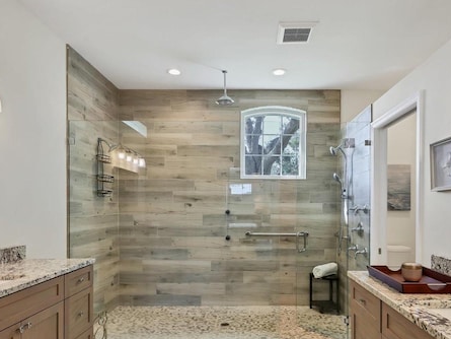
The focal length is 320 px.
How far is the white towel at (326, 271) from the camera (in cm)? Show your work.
Edges: (311, 273), (338, 267)
Real size: about 32.7 cm
Size in the image = sqrt((338 - 311)^2 + (273 - 267)^2) = 28 px
Depth = focal length * real size / size in the image = 320 * 32.7 / 28 = 373.7 cm
